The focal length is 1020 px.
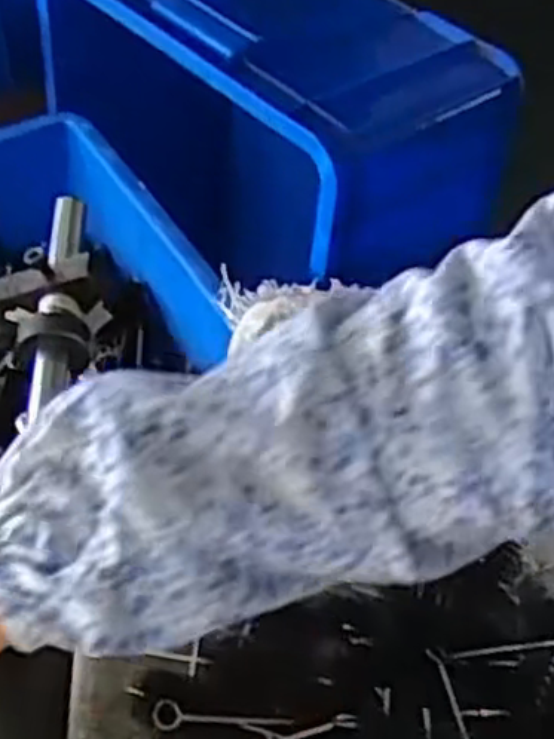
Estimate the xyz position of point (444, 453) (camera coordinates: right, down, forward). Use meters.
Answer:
(0.051, 0.026, 0.314)

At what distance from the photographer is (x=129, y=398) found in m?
0.312

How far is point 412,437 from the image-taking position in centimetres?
31.4

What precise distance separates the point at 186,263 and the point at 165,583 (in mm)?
509

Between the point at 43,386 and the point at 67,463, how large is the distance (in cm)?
14.6

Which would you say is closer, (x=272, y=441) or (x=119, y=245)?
(x=272, y=441)

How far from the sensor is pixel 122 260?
0.926 meters

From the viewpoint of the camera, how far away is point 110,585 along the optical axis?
298mm

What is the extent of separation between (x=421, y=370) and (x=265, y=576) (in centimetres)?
8.4

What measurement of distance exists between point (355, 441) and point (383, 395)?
1.7 centimetres

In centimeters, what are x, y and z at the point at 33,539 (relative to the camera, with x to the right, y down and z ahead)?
(-7.3, 5.1, 30.6)

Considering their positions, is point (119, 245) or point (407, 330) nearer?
point (407, 330)

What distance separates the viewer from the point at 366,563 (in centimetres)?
32.6

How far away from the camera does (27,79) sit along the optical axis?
1028mm

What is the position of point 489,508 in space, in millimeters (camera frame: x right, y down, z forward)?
(67, 44, 326)

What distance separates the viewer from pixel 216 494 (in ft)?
0.992

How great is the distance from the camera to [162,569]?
0.997 feet

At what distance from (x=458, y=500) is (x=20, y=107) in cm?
84.7

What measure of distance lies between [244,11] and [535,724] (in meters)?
0.606

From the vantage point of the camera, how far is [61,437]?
1.038ft
